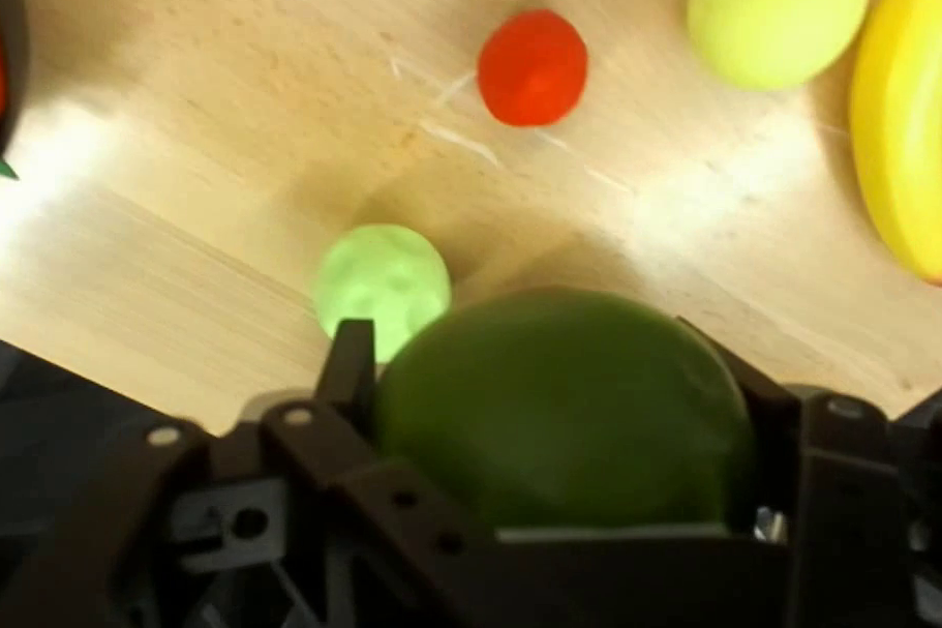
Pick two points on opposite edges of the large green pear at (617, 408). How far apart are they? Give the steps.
Real span ≈ 6.2 cm
Endpoints: (378, 408), (748, 408)
Span in the image = 748 − 378 = 370 px
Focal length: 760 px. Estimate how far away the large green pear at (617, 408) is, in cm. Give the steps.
Distance = focal length × real span ÷ span in the image = 760 × 6.2 ÷ 370 = 12.7 cm
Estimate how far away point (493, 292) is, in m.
0.393
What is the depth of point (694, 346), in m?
0.134
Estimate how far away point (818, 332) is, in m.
0.399
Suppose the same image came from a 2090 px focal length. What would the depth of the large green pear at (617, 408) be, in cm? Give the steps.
Distance = focal length × real span ÷ span in the image = 2090 × 6.2 ÷ 370 = 35.0 cm
